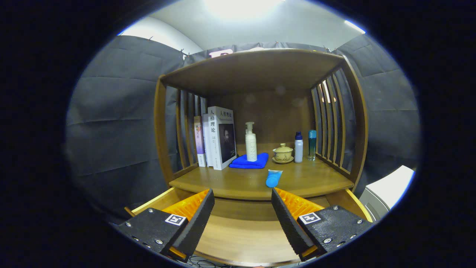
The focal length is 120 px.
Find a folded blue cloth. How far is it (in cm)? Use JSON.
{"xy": [247, 164], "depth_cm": 44.0}
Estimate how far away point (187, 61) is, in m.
1.099
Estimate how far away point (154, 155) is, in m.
0.752
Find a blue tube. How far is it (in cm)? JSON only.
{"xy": [273, 178], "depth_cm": 28.0}
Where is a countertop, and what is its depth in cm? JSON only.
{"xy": [308, 182], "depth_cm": 27.1}
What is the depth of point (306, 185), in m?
0.257
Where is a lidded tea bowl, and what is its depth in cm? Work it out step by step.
Location: (283, 153)
Opposite edges: (273, 153), (292, 153)
Size in pixels = 292 − 273 = 19 px
Physical size ≈ 7.2 cm
Depth = focal length × physical size ÷ size in pixels = 120 × 7.2 ÷ 19 = 45.5 cm
